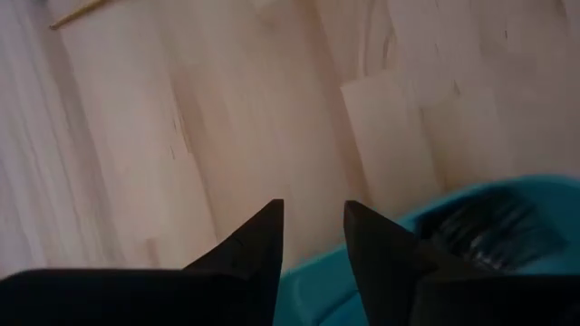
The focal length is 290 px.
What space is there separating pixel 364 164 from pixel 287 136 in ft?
0.207

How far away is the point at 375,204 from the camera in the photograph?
0.217 m

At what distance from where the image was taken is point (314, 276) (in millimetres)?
233

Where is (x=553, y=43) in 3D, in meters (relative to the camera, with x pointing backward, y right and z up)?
(-0.177, 0.159, 0.074)

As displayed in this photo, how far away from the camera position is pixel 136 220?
0.940ft

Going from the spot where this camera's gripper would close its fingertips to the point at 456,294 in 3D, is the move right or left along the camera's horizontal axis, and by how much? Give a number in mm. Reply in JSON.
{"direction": "right", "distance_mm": 17}

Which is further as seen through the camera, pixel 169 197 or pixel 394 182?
pixel 169 197

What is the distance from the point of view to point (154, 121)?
0.269 m

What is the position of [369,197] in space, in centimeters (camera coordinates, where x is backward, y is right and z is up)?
(-21.8, 5.7, -2.4)

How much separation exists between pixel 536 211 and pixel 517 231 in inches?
0.66

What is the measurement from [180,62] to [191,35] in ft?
0.081

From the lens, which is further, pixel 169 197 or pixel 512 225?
pixel 169 197

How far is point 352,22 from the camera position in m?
0.210

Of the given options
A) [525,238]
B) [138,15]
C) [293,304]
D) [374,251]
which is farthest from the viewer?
[138,15]

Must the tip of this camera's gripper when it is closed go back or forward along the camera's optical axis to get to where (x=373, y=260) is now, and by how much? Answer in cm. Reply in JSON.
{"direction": "back", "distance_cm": 3.0}

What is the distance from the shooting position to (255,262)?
62 mm

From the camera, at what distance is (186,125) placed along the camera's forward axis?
0.259 meters

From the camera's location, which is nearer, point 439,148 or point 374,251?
point 374,251

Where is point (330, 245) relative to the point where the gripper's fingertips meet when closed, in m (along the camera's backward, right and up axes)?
(-0.121, 0.020, -0.044)

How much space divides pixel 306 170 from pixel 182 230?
13.2 cm

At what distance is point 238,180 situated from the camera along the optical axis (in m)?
0.249

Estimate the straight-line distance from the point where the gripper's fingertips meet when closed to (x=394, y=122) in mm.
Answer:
127

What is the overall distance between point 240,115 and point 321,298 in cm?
16.2

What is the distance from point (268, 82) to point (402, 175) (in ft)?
0.407

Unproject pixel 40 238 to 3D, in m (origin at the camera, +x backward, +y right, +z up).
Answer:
(-0.332, -0.288, -0.083)

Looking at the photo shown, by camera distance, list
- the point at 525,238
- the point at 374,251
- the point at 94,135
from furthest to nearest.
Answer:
1. the point at 94,135
2. the point at 525,238
3. the point at 374,251

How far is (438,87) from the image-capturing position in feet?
0.649
